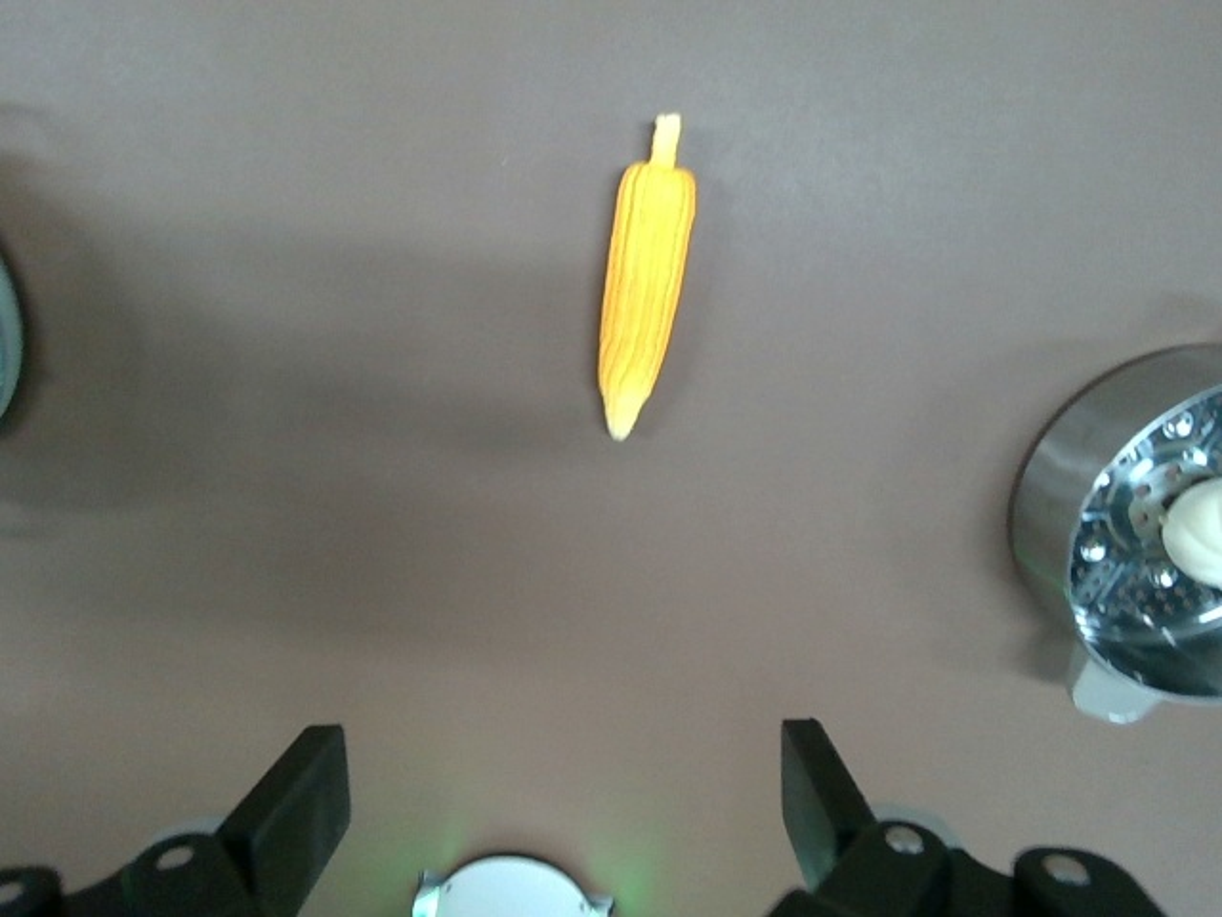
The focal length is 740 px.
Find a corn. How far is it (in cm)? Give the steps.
Position in the image: (655, 205)
Opposite edges: (619, 440), (670, 115)
Span in pixels = √((670 − 619)² + (440 − 115)²) = 329 px
True span ≈ 21.1 cm
Depth = focal length × true span ÷ span in pixels = 740 × 21.1 ÷ 329 = 47.5 cm
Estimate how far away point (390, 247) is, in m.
0.497
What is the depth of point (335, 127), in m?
0.473
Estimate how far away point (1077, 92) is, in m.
0.453
